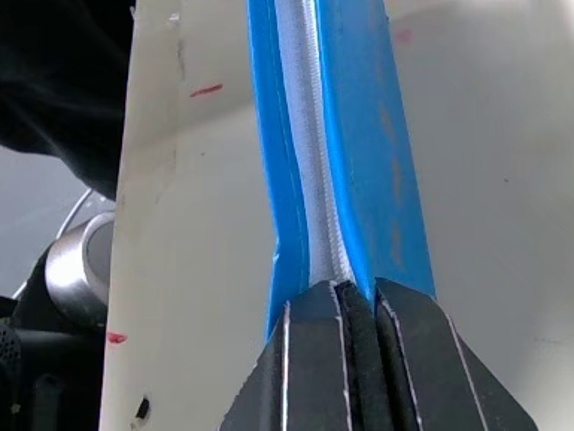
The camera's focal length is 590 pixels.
The point at (169, 136) is more remote from the camera than the point at (282, 112) by 13.8 cm.
The point at (142, 6) is more remote from the camera than the point at (219, 106) by 6.2 cm.
The point at (546, 246) is more remote from the camera than the point at (509, 395) by 9.3 cm.
From where the picture was taken, the point at (506, 157) is about 17.3 cm away.
The 3D distance between the point at (506, 157) and the point at (142, 6) comes to 21.1 cm.
The direct distance between the point at (546, 246) and the point at (169, 136) works out to 15.6 cm.
